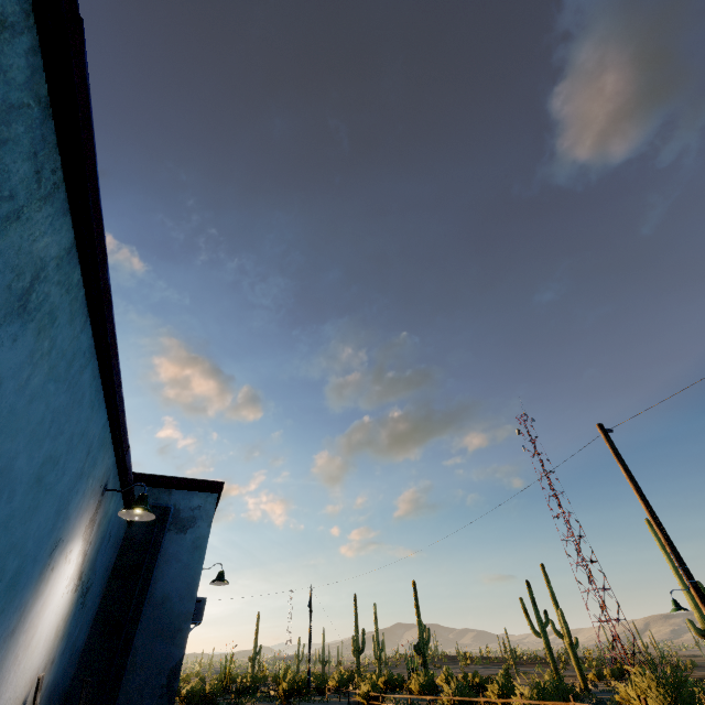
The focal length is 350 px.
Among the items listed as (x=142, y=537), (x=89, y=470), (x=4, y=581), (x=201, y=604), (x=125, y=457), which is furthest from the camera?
(x=201, y=604)

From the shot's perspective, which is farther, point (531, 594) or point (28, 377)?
point (531, 594)

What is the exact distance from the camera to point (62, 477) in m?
3.34

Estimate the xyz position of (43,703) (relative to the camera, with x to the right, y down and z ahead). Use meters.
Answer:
(-3.87, 4.39, 4.41)

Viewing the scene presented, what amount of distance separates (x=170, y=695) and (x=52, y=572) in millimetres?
4116

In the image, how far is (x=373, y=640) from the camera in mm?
50906

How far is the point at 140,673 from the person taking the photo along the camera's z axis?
5926 millimetres

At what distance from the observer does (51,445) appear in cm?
296

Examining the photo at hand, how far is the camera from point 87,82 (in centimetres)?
209

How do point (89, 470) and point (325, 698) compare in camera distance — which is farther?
point (325, 698)

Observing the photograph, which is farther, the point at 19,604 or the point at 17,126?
the point at 19,604

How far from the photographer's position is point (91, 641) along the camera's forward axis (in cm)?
595

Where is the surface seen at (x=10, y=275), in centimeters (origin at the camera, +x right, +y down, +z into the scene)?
(-191, -43, 197)

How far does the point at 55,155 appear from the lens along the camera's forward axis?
2.12 metres

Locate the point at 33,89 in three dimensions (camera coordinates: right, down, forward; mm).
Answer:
(-1641, -1352, 1813)

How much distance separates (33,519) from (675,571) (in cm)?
3696

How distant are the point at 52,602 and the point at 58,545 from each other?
0.79 m

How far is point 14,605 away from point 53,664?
2.48m

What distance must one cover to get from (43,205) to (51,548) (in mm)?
3321

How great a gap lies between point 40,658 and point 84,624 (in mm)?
1968

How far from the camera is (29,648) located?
3.53 metres

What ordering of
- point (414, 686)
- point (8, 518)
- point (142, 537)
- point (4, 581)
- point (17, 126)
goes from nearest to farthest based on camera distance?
1. point (17, 126)
2. point (8, 518)
3. point (4, 581)
4. point (142, 537)
5. point (414, 686)

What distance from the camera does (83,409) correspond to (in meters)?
3.45
